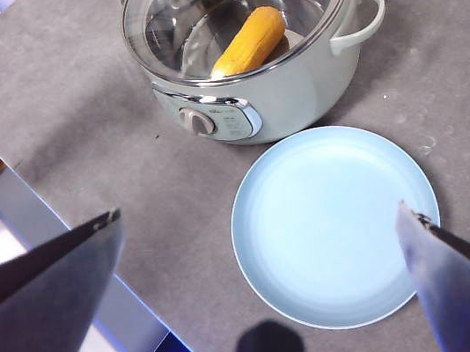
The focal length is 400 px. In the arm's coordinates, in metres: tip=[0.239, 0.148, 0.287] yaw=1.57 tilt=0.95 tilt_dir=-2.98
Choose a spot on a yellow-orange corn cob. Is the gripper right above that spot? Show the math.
Yellow-orange corn cob: pixel (249, 41)
Going straight down, the gripper lands at: (325, 329)
Gap right in the picture: about -0.056 m
Gap up in the picture: about 0.278 m
Picture right, in the arm's axes = (cos(yaw), sin(yaw)) = (cos(1.57), sin(1.57)) = (0.001, 1.000)
Picture up, in the arm's axes = (-sin(yaw), cos(yaw)) = (-1.000, 0.001)
Move = gap right * picture right + gap up * picture up = -0.056 * (0.001, 1.000) + 0.278 * (-1.000, 0.001) = (-0.278, -0.056) m
New position = tip + move = (0.239, 0.148) + (-0.278, -0.056) = (-0.039, 0.092) m
Length of the move = sqrt((-0.278)^2 + (-0.056)^2) = 0.284 m
Lined up (within 0.02 m)? 0.284 >= 0.02, so no
